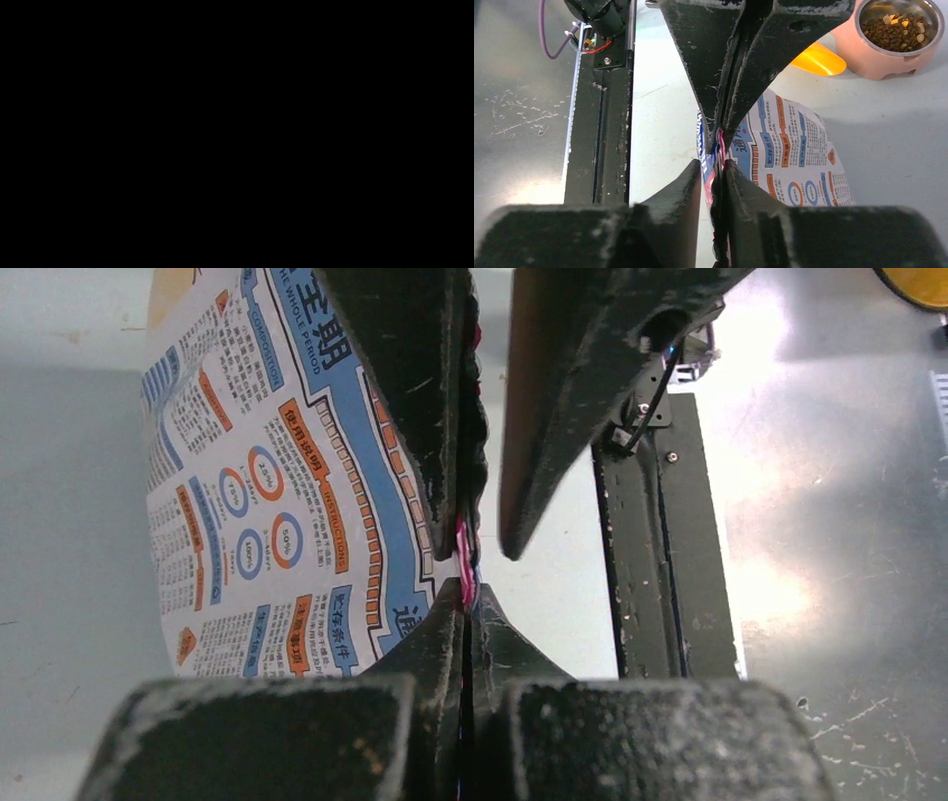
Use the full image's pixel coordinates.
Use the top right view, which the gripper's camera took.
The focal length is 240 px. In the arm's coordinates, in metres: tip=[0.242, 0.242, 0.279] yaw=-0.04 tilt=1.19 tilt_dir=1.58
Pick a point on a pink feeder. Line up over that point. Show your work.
Pink feeder: at (887, 62)
Where the gripper would land: (733, 192)
Offset right in the picture ≈ 0.260 m
Offset up in the picture ≈ 0.202 m
Picture right, in the arm's axes = (cos(yaw), sin(yaw)) = (cos(-0.04), sin(-0.04)) = (0.999, -0.040)
Picture up, in the arm's axes = (-sin(yaw), cos(yaw)) = (0.040, 0.999)
Move = offset right × picture right + offset up × picture up = 0.260 × (0.999, -0.040) + 0.202 × (0.040, 0.999) = (0.268, 0.191) m
Target = tip + move = (0.242, 0.242) + (0.268, 0.191) = (0.510, 0.433) m
Length of the move = √(0.268² + 0.191²) = 0.329 m
Lined up before moving (within 0.02 m)? 0.329 ≥ 0.02, so no
